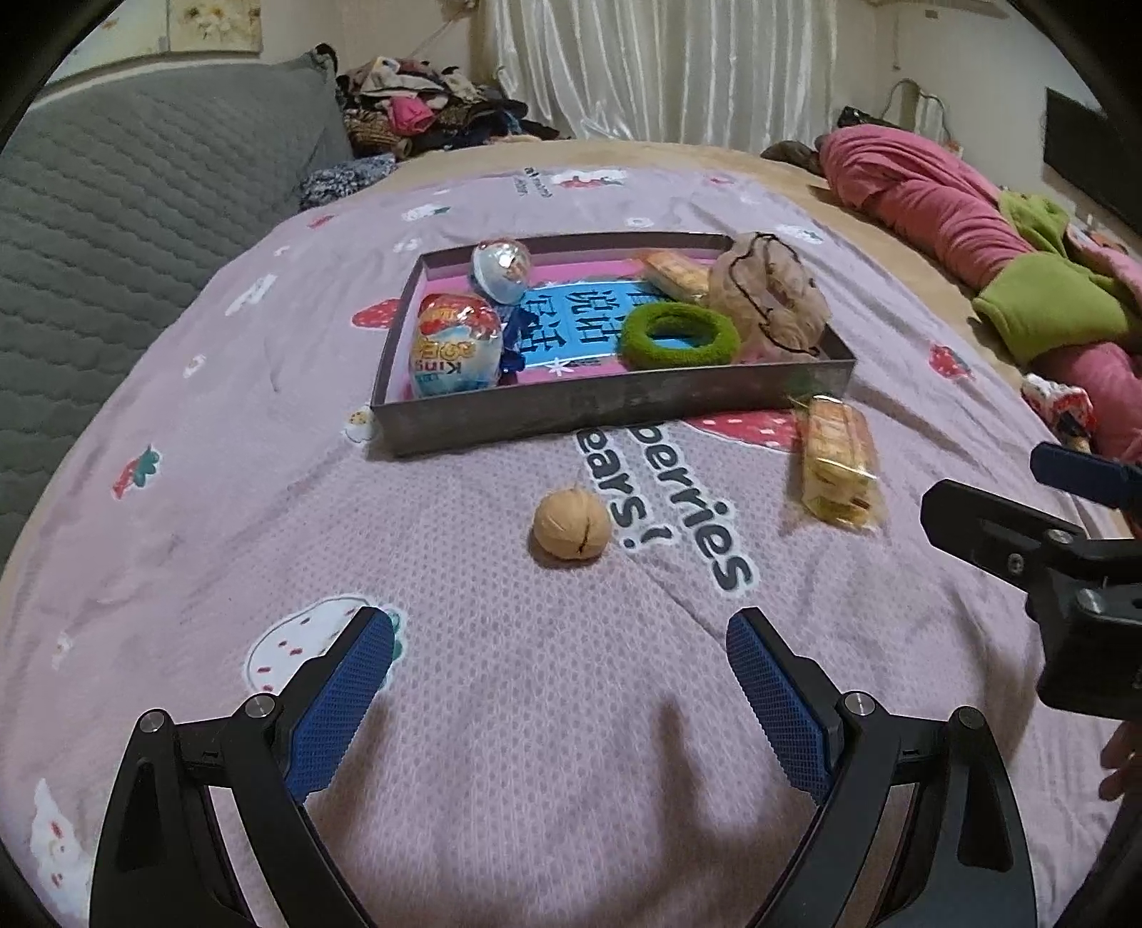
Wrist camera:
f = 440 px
- If I tell a helper to swap the beige scrunchie at 769,299 with the walnut at 571,528, in which direction would they carry the beige scrunchie at 769,299 across the image, right or left?
- Left.
- Taking the top-left corner as the origin, which would have the maximum y pixel coordinate, the walnut at 571,528 or the beige scrunchie at 769,299?
- The walnut.
- Which sits closer to the frame's left border: the wrapped toy egg at 455,343 or the beige scrunchie at 769,299?
- The wrapped toy egg.
- Rotating the picture 90 degrees counterclockwise, which would sit farther right, the walnut at 571,528 or the beige scrunchie at 769,299?
- The walnut.
- Does the beige scrunchie at 769,299 miss out on being the more distant of it and the walnut at 571,528 from the lens?
- No.
